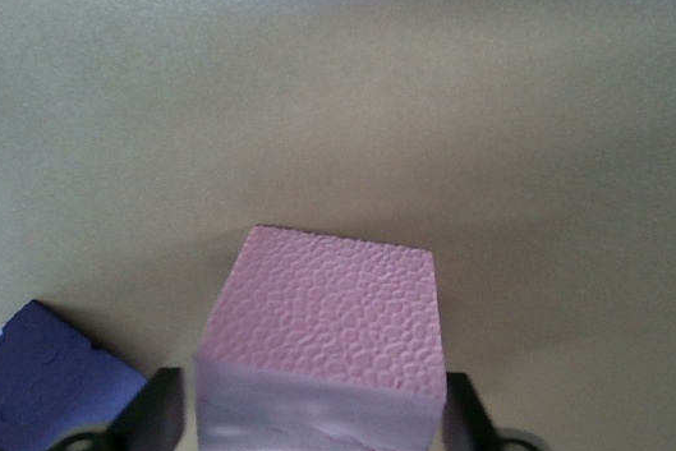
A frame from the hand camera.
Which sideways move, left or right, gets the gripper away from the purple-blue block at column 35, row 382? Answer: right
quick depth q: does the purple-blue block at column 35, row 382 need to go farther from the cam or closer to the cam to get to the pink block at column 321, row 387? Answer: closer
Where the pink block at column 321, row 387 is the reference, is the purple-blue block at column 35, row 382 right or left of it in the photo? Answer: left
